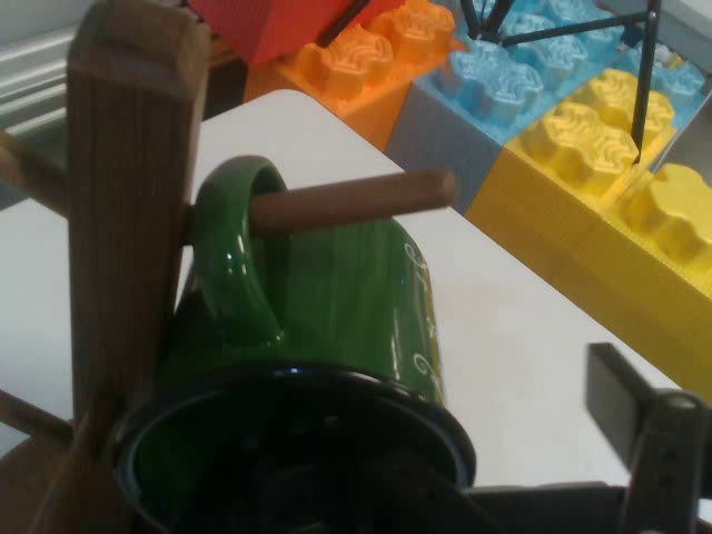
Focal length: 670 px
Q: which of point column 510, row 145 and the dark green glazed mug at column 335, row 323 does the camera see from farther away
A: point column 510, row 145
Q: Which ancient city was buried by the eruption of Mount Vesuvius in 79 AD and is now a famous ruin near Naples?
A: Pompeii
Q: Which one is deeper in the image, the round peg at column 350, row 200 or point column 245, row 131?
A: point column 245, row 131
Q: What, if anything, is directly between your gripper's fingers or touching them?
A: It's hard to tell from this view.
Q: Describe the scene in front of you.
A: A wooden stand with pegs is on the left, with a glossy green mug hanging by its handle from one of them. Behind it is a white surface bordered by large toy-like blocks in orange, blue and yellow, with something red at the top. Dark gripper parts show at the lower right.
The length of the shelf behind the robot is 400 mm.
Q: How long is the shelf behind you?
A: 400 mm
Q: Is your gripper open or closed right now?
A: It appears to be open.
